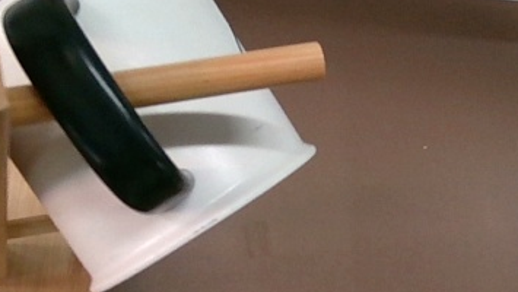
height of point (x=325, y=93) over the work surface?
around 0.000 m

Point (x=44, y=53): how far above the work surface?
around 0.321 m

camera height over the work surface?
around 0.449 m

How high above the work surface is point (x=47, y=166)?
around 0.277 m

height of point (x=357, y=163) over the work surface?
around 0.000 m

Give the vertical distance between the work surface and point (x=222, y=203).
around 0.297 m

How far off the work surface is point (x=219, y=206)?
around 0.297 m

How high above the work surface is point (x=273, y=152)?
around 0.297 m

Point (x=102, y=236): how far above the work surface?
around 0.283 m

